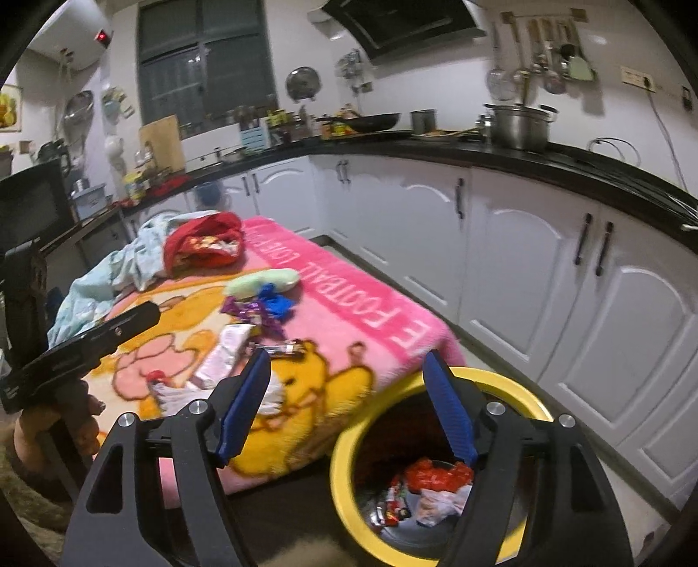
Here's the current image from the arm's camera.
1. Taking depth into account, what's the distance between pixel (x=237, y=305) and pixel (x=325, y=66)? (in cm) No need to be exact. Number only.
236
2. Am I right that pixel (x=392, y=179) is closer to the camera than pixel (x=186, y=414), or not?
no
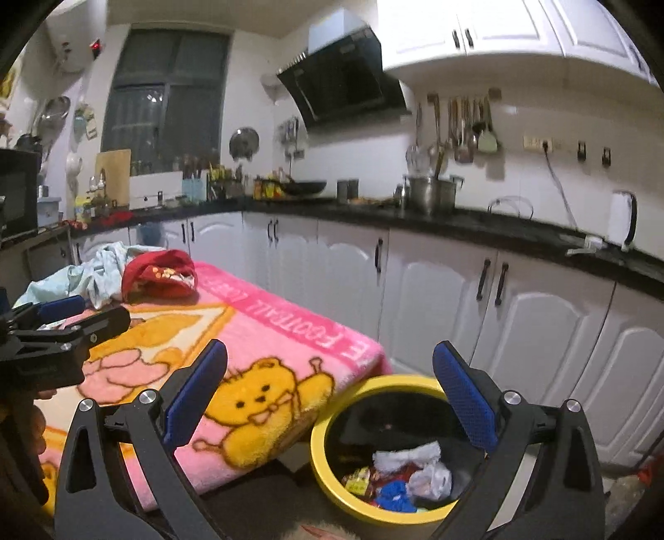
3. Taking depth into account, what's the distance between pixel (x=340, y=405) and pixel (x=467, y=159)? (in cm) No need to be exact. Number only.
125
